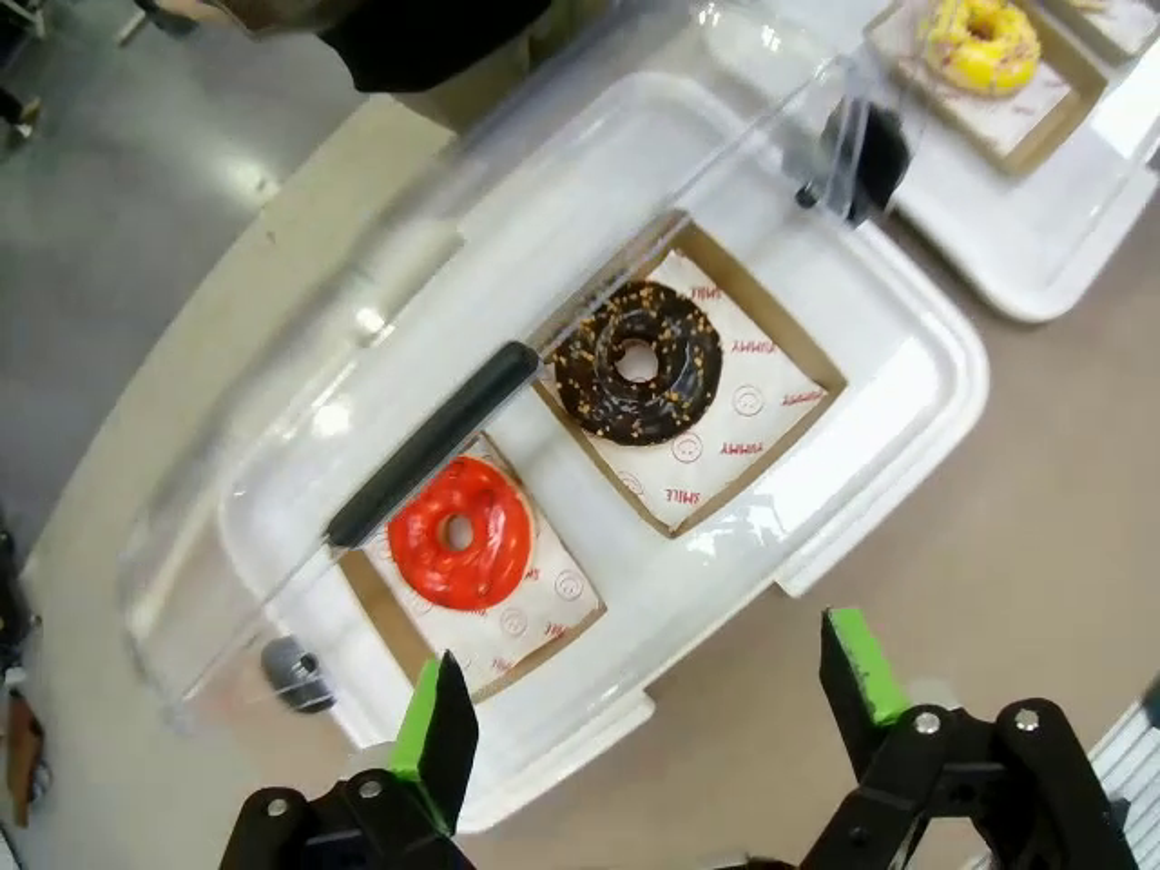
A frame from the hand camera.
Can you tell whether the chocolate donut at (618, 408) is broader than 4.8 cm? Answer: Yes.
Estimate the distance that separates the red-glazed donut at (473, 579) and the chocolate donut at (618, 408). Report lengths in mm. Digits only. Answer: 123
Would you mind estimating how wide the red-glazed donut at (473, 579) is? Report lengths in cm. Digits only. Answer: 8.0
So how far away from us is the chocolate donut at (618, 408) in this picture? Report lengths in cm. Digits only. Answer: 36.4
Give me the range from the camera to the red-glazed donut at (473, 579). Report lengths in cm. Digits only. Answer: 35.1
